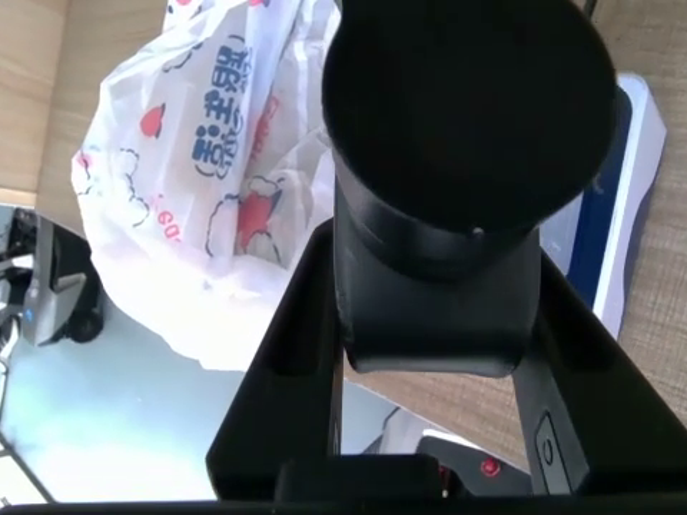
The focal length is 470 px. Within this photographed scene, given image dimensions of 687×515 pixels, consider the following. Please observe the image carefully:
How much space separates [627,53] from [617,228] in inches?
4.49

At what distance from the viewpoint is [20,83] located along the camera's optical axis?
584mm

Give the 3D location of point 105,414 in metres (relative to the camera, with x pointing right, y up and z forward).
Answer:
(-1.033, -0.682, 2.075)

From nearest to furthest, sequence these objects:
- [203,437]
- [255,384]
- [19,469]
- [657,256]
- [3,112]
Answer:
[255,384] < [657,256] < [3,112] < [203,437] < [19,469]

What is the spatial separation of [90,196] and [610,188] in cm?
32.6

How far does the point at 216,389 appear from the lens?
159.7cm

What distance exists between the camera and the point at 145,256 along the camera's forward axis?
320 mm

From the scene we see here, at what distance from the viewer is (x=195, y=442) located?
5.388 feet

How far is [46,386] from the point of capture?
2496 mm

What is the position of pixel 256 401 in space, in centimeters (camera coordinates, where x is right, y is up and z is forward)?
(-1.4, -2.3, 7.6)

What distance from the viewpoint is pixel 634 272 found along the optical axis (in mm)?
196

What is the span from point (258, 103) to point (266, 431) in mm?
318

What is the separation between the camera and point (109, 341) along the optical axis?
2.10 metres

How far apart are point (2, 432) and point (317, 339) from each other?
11.838ft

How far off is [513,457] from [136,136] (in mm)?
357

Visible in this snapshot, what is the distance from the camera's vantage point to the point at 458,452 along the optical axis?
2.448 ft

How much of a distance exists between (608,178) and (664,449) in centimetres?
10.9

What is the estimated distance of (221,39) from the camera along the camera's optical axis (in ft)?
1.18

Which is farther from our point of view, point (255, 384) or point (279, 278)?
point (279, 278)

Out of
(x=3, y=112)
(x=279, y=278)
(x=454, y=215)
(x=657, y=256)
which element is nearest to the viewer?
(x=454, y=215)

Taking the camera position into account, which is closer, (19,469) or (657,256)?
(657,256)

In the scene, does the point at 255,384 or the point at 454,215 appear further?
the point at 255,384

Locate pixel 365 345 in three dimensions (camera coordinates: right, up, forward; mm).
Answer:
(4, -16, 85)
